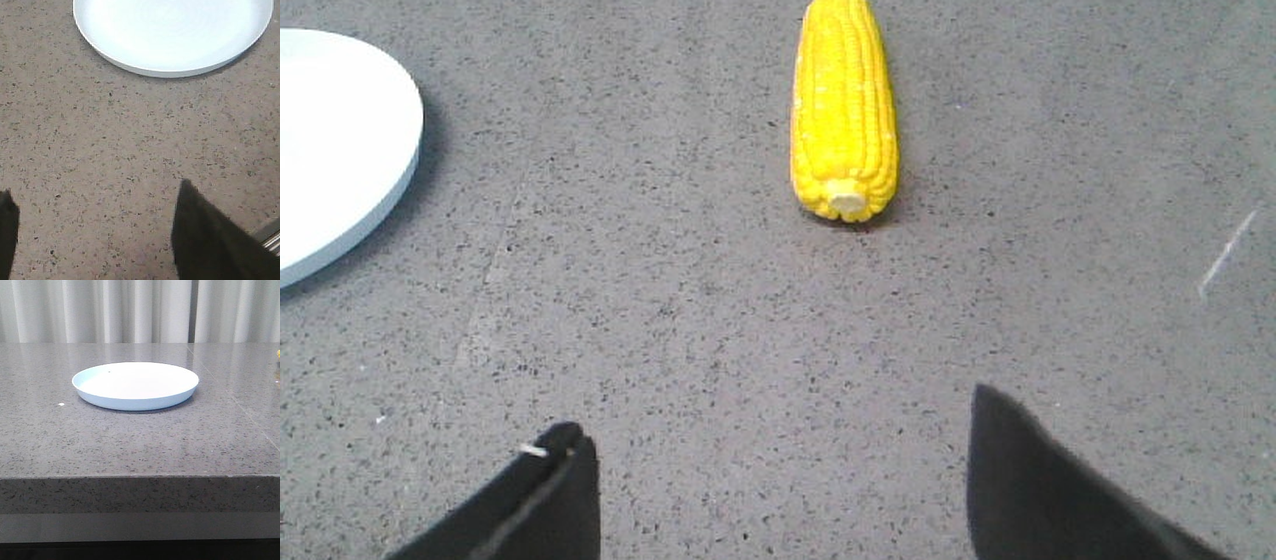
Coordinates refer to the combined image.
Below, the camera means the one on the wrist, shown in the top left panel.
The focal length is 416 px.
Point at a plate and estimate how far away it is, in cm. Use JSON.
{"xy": [173, 7], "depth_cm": 40.8}
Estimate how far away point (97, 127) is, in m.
0.344
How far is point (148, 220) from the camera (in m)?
0.297
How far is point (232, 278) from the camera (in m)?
0.084
